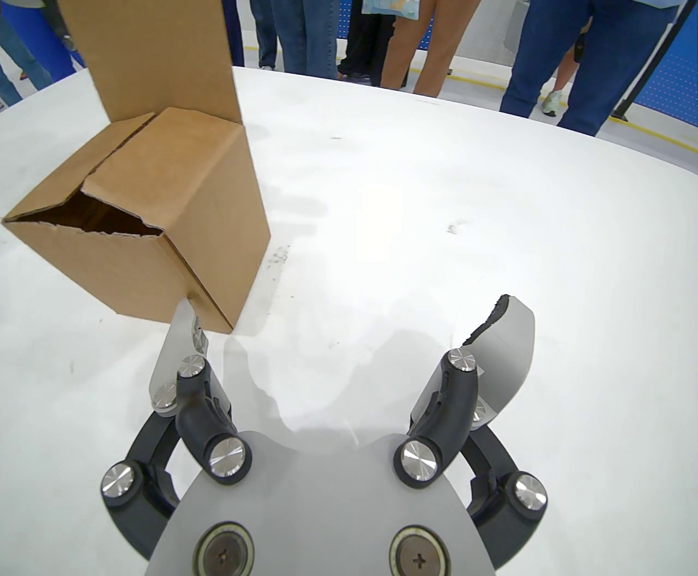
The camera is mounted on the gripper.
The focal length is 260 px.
The distance between the lens and point (560, 418) is 12.5 cm.
In camera coordinates, point (207, 75) has a depth of 10.7 cm.
The estimated depth of point (539, 280) from the camera is 17.2 cm.
The camera sees point (275, 491) at a depth of 5.2 cm.
Between point (529, 485) and point (130, 412), the object deeper in the scene is point (130, 412).
The direct distance between point (130, 412) and point (539, 280) works out to 25.8 cm.
